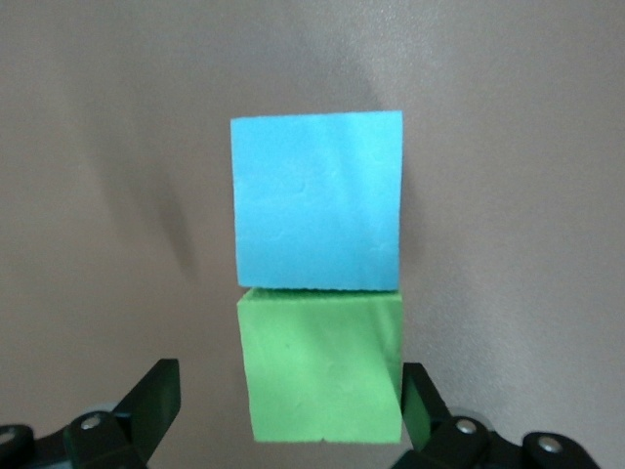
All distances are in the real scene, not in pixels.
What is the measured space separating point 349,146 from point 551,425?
184 mm

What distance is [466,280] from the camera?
187mm

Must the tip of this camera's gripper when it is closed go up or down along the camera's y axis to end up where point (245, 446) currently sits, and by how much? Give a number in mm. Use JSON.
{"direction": "down", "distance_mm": 62}

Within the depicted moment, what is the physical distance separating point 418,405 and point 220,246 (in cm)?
12.5

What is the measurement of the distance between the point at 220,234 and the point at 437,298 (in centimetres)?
11.7

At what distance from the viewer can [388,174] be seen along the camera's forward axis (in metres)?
0.13

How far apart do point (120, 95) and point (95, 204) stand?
0.06m

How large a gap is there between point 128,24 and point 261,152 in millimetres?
120

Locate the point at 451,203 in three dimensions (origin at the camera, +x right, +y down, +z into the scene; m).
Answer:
(0.065, -0.017, 0.181)

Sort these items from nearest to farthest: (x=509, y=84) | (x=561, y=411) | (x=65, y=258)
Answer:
(x=509, y=84) → (x=561, y=411) → (x=65, y=258)

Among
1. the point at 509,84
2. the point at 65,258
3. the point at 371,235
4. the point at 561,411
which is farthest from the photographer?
the point at 65,258

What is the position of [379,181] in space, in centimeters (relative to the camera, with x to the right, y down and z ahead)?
(2.1, -1.9, 12.7)

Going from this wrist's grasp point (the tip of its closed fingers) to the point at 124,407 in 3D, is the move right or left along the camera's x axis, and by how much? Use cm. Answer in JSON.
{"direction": "left", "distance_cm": 4.8}

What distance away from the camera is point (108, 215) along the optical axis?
20.8cm

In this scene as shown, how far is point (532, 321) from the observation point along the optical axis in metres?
0.19

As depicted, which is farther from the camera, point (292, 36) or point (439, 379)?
point (439, 379)

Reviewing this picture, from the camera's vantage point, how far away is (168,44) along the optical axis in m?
0.18

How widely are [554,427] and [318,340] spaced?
0.15 metres

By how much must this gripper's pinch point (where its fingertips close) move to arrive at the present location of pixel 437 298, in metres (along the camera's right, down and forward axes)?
(0.072, -0.032, 0.027)

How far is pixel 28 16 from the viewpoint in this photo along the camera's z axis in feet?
0.63

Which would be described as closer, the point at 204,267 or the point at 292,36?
the point at 292,36

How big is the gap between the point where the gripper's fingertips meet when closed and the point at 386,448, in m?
0.09

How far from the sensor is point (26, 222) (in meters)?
0.22

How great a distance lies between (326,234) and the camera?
133 millimetres

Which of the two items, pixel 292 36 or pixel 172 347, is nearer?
pixel 292 36

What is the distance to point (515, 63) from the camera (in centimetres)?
16.6

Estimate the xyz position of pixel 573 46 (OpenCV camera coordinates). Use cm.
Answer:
(11.1, -8.3, 16.1)
